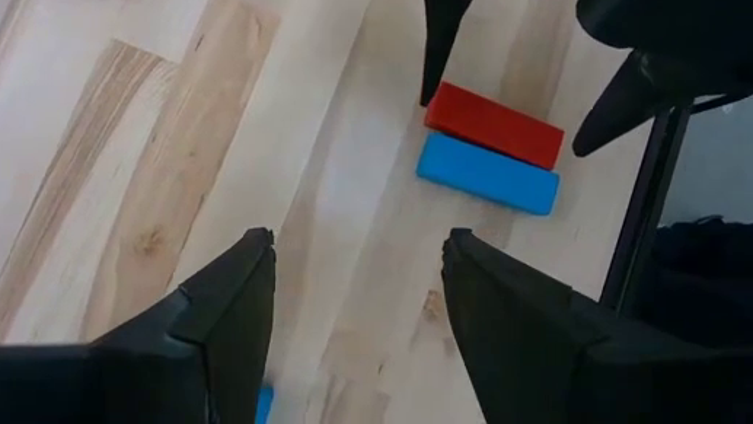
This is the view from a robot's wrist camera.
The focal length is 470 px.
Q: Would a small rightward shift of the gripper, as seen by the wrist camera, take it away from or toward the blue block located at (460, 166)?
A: toward
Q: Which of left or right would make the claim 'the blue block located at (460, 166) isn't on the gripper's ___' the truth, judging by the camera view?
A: left
